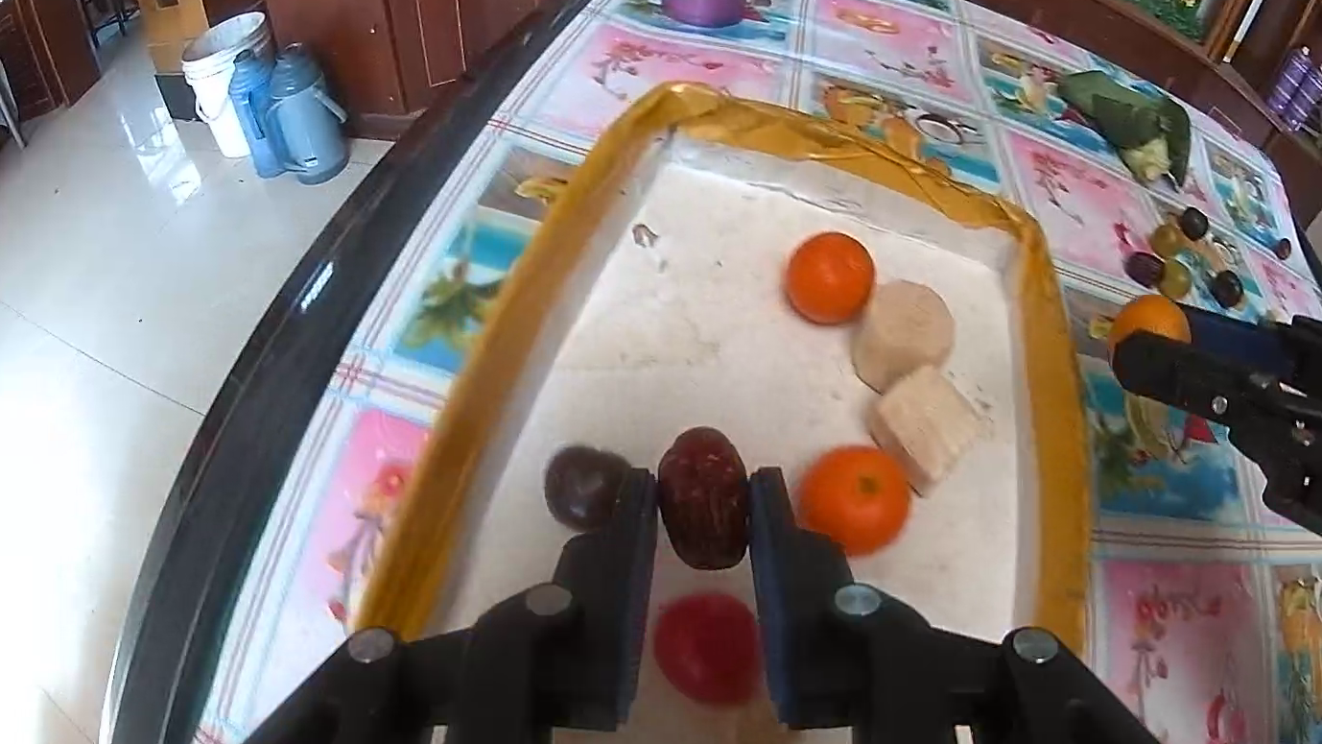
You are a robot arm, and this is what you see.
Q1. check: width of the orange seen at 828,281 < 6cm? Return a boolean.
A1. True

